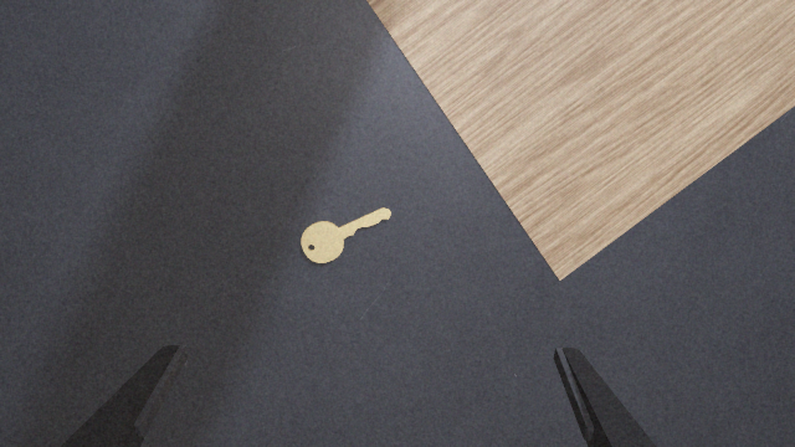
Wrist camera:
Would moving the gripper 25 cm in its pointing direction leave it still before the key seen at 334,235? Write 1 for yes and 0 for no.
0
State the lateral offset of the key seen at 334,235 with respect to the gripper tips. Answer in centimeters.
Something like 3.2 cm left.
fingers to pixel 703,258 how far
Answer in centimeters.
Distance is 29.3 cm.
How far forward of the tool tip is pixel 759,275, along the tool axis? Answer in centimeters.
Something like 18.5 cm.
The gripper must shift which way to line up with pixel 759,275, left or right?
Right, judging by the image.
